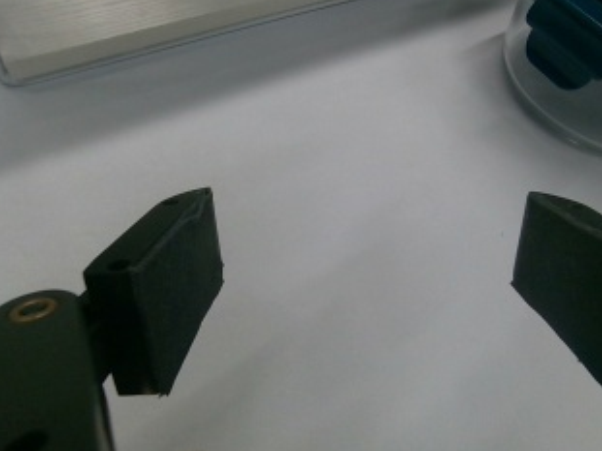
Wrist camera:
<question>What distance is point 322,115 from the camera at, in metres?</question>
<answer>Somewhere near 0.217 m.</answer>
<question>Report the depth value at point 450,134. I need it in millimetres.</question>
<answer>I'd say 220 mm.</answer>
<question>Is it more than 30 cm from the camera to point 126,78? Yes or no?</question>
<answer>no</answer>
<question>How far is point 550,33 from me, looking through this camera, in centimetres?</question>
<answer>18.1 cm.</answer>
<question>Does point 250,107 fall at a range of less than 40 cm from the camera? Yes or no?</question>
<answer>yes</answer>
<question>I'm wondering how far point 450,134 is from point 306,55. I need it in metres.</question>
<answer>Looks like 0.093 m.</answer>
